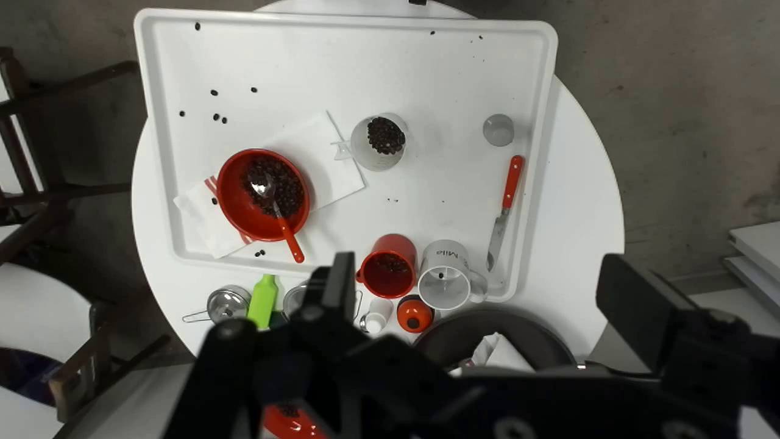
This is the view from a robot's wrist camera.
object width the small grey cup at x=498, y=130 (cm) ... 4.7
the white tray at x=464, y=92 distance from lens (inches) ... 27.0
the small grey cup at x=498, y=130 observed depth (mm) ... 674
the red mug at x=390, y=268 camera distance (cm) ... 79.2
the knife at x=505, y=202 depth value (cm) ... 73.2
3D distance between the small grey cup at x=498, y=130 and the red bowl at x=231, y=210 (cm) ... 46.4
